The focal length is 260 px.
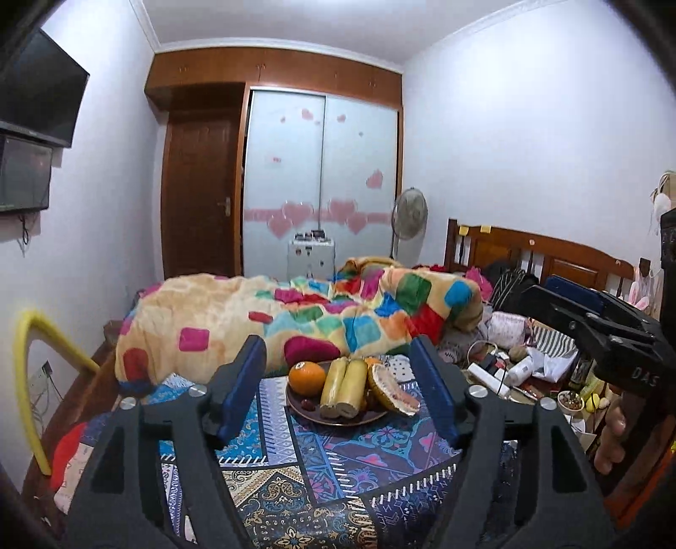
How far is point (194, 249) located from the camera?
250.5cm

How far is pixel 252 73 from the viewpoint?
1723 millimetres

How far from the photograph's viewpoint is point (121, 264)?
155.9 cm

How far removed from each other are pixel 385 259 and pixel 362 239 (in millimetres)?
1115

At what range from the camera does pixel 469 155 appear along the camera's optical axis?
157.0 cm

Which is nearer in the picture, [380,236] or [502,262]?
[502,262]

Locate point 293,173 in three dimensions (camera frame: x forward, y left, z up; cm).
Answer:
(214.2, 39.2, 86.3)

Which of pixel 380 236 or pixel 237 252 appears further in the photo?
pixel 380 236

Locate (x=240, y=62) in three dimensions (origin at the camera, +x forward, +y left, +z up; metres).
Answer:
(1.647, 0.892, 1.903)

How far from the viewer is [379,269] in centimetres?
115.3

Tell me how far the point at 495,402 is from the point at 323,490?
280mm

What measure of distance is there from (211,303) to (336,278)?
75.1cm

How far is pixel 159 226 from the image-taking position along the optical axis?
2311 millimetres

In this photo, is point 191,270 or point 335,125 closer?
point 335,125

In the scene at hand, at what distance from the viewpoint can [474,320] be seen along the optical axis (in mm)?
887

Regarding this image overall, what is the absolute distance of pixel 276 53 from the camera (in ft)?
5.659

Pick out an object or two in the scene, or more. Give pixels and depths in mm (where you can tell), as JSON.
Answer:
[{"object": "bunched colourful blanket", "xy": [296, 321]}, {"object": "fan", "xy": [409, 216], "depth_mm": 1982}, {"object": "wooden headboard", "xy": [549, 254], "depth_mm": 1053}, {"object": "peeled pomelo wedge", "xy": [393, 391], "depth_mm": 373}, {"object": "patterned blue bedspread", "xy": [338, 456], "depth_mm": 291}, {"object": "yellow padded rail", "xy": [20, 380]}]

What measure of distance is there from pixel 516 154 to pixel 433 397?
5.554 ft
